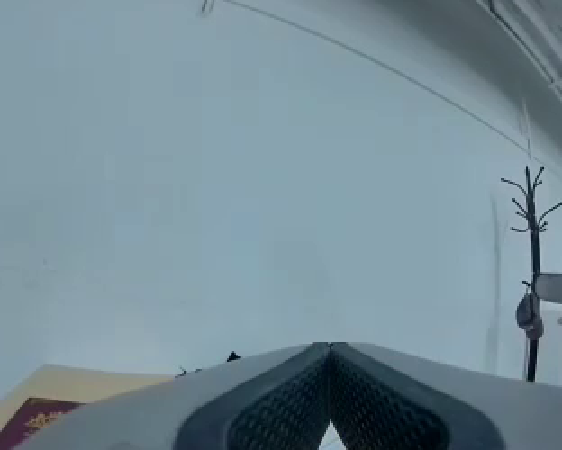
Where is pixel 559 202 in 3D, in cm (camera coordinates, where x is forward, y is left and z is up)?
(188.4, -276.1, 19.6)

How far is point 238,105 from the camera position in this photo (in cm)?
88.0

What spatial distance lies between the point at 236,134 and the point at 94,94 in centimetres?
46.9

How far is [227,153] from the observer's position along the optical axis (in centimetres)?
85.2

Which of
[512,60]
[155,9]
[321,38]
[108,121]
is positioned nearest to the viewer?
[108,121]

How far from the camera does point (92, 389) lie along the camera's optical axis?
0.559 m

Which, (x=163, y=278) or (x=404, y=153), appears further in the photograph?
(x=404, y=153)

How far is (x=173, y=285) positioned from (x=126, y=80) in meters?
0.650

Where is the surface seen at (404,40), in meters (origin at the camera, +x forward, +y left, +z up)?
(1.270, -0.687, 1.076)

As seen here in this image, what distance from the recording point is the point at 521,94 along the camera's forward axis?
1834 mm

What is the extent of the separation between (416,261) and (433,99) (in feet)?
3.026

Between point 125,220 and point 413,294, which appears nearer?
point 125,220

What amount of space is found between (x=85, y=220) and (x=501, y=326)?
2.097 meters

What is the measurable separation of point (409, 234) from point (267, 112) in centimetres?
77.1

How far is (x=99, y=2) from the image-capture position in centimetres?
72.4

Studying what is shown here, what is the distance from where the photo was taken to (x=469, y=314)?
3.932 feet

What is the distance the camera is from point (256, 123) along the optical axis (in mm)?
896

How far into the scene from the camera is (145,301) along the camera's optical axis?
0.731 m

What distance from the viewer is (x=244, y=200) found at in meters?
0.857

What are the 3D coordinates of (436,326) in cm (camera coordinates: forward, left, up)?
(110.0, -71.1, -48.7)

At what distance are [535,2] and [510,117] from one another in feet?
3.106

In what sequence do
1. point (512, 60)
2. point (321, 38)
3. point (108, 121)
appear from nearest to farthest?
point (108, 121)
point (321, 38)
point (512, 60)
